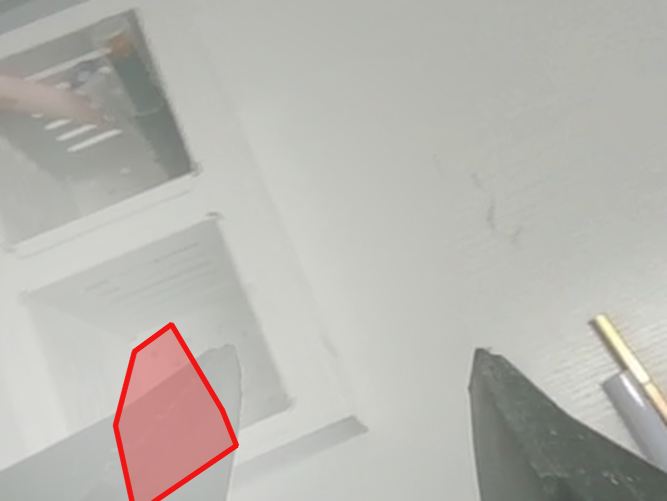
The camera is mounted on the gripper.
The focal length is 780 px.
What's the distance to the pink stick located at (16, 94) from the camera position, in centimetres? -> 31.1 centimetres, roughly.
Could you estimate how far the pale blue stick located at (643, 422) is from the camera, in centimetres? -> It's 36.4 centimetres away.
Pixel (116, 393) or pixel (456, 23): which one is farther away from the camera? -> The farther one is pixel (456, 23).
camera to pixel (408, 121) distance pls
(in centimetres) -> Roughly 42.3 centimetres.
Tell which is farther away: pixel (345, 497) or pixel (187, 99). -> The farther one is pixel (345, 497).
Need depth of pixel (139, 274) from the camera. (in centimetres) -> Depth: 30.5 centimetres.
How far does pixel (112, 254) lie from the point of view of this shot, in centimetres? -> It's 28.0 centimetres away.
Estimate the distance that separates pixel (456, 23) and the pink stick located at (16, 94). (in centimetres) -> It comes to 23.9 centimetres.
